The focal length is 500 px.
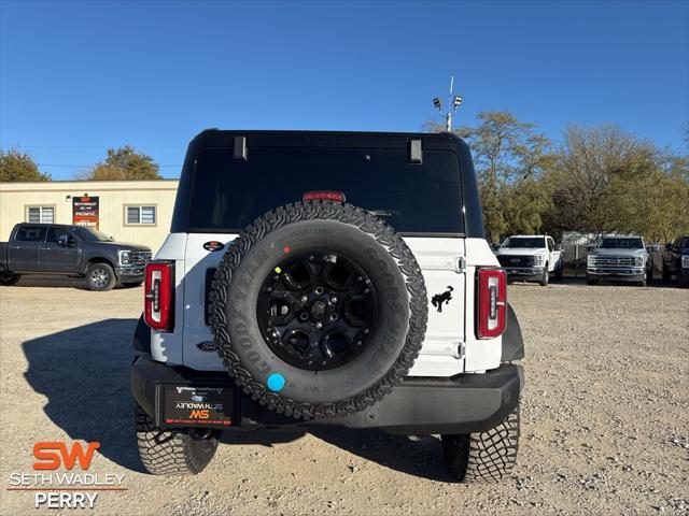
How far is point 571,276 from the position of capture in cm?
2306

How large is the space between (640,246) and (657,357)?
12908mm

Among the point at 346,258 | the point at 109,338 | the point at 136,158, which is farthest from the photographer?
the point at 136,158

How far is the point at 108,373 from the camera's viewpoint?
552cm

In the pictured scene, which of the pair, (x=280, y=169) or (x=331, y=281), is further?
(x=280, y=169)

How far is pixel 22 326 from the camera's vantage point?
8375 millimetres

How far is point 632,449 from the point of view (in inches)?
145

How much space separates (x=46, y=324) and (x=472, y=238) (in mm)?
8410

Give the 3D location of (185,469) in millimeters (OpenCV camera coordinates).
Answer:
(-1003, 1337, 3148)

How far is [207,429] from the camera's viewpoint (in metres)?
2.81

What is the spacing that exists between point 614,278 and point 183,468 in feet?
57.0

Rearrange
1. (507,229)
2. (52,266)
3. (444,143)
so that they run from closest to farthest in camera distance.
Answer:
(444,143) < (52,266) < (507,229)

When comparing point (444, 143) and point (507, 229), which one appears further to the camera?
point (507, 229)

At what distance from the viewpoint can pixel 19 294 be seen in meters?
13.5

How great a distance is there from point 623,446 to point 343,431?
213 centimetres

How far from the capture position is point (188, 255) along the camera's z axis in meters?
2.69

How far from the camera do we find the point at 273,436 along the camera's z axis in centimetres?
390

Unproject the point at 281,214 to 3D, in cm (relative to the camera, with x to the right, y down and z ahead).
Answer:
(-30, -21, 237)

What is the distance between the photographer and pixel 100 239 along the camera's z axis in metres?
15.3

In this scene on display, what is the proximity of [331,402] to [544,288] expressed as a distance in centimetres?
1582

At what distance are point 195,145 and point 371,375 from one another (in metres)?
1.69

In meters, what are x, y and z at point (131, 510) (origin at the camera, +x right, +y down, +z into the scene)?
(-1.21, 1.44, 2.84)

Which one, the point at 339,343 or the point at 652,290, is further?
the point at 652,290
